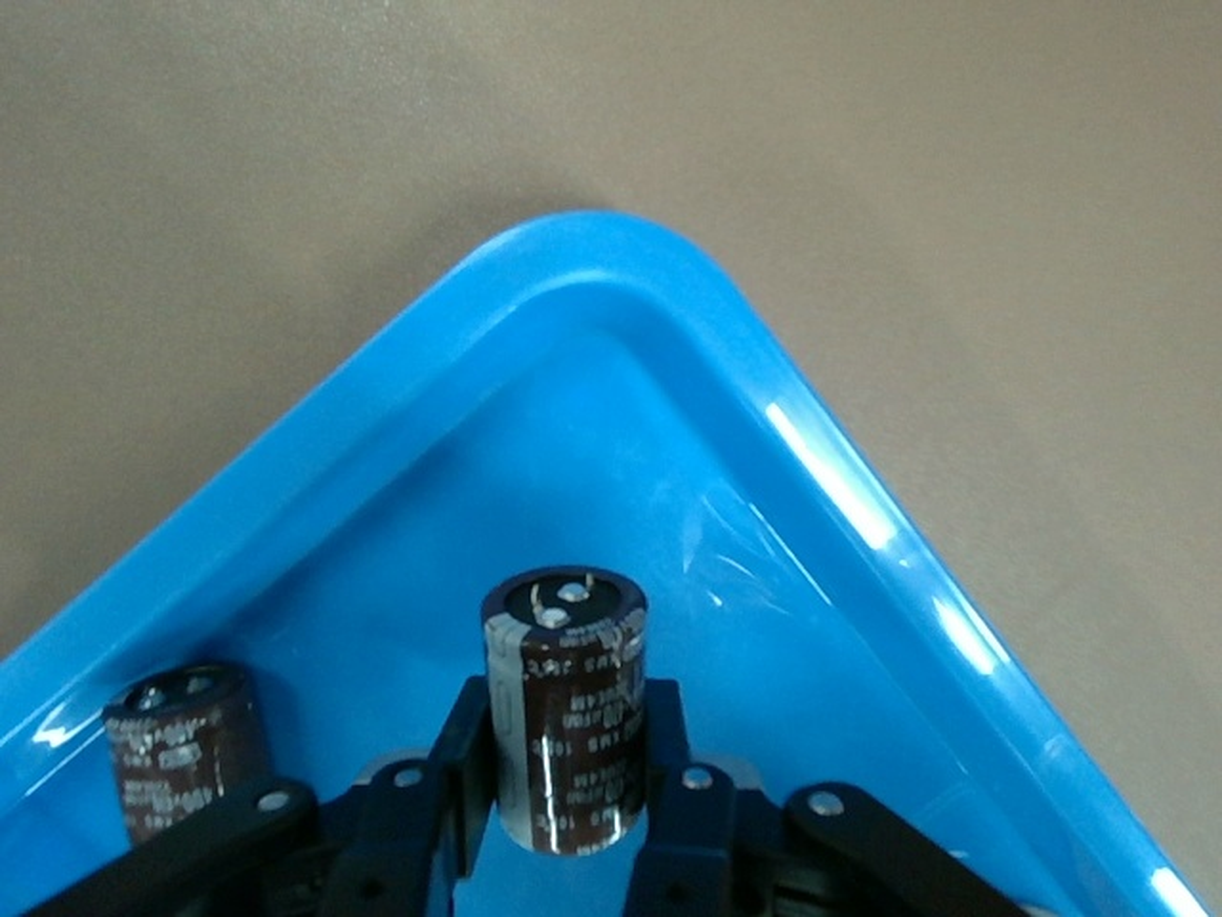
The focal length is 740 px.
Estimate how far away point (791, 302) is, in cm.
17.8
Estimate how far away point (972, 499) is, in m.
0.19
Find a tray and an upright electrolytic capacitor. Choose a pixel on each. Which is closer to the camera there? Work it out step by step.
Tray: at (842, 495), depth ~ 15.3 cm
Upright electrolytic capacitor: at (564, 711), depth ~ 12.6 cm
Compare the depths: 12.6 < 15.3
Answer: upright electrolytic capacitor
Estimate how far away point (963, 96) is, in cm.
17.1
